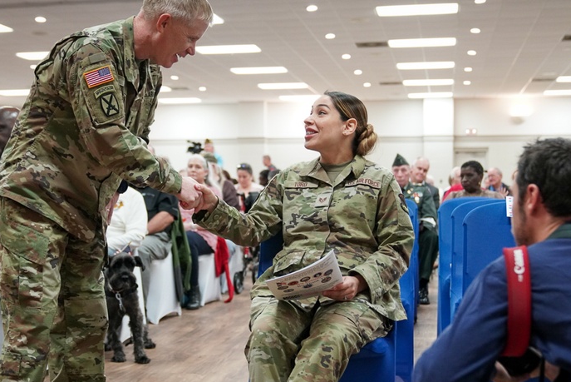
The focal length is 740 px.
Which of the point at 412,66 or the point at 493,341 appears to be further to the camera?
the point at 412,66

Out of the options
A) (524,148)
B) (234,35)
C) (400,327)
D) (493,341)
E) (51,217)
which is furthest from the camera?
(234,35)

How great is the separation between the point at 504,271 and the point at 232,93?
17611mm

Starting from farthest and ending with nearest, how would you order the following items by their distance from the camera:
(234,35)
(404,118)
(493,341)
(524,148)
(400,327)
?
1. (404,118)
2. (234,35)
3. (400,327)
4. (524,148)
5. (493,341)

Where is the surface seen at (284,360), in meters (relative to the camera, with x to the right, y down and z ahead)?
(0.00, 0.51, 2.19)

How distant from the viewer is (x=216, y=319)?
18.6ft

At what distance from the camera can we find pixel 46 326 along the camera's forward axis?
227 centimetres

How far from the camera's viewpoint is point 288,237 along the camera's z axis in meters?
2.57

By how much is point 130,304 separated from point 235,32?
26.3 ft

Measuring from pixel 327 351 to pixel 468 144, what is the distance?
18.2 m

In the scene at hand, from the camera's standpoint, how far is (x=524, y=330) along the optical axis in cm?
124

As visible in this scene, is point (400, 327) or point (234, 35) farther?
point (234, 35)

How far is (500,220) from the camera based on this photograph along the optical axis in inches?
103

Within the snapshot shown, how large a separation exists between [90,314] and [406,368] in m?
1.32

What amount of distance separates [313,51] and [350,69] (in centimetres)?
207

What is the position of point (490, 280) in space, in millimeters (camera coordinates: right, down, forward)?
(349, 151, 1252)

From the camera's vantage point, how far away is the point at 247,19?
35.5ft

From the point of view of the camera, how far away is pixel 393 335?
95.0 inches

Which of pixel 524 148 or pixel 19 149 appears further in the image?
pixel 19 149

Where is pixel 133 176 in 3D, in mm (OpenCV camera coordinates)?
(-451, -44, 2188)

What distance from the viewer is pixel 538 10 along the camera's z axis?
10296 mm

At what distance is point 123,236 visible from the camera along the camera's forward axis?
463 cm

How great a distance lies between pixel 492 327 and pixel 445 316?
6.15ft
